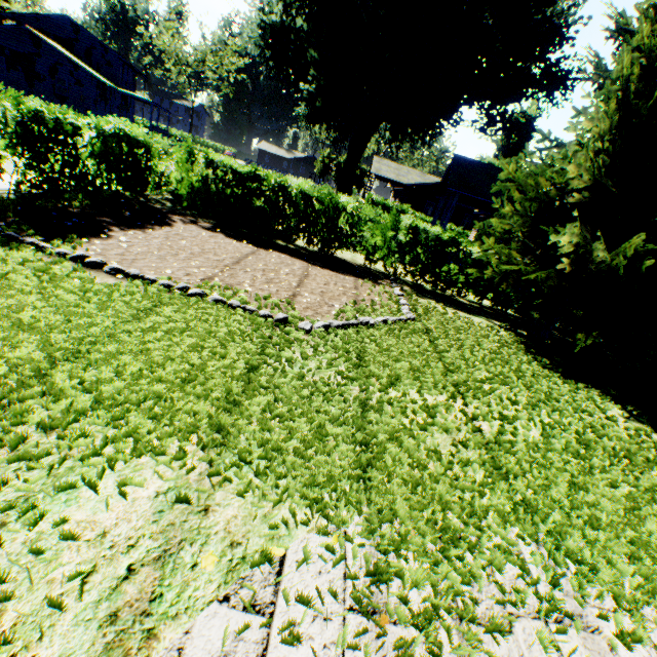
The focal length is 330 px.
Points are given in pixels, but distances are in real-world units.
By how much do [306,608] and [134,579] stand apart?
2.95ft

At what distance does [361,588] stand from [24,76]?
5126cm

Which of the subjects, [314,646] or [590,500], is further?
[590,500]

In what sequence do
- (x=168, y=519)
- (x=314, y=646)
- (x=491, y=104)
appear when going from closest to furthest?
(x=314, y=646), (x=168, y=519), (x=491, y=104)

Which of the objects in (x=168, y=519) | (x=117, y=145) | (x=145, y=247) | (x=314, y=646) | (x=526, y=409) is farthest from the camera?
(x=117, y=145)

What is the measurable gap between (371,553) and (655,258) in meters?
8.17

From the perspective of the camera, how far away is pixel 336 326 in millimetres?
5211

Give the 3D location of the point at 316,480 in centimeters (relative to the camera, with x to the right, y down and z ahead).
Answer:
(-9, 116, 250)

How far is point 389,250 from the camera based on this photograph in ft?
33.2

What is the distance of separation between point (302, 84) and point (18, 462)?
24.5 m

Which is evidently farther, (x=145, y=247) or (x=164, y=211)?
(x=164, y=211)

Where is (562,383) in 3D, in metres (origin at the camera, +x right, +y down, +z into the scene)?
(4.35, 1.02, 6.12)

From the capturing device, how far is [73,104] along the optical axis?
1373 inches

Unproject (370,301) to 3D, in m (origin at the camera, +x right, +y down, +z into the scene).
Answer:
(0.93, -0.61, 7.34)

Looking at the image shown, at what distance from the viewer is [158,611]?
1.60 metres

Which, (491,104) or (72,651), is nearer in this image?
(72,651)

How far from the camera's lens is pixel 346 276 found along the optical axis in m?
8.73

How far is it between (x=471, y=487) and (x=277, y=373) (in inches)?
86.2

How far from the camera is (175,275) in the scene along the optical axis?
5.36 meters

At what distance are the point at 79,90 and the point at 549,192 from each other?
154ft

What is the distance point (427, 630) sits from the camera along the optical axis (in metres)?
1.80

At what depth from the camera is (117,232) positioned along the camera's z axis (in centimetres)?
643

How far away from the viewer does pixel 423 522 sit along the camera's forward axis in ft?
7.99
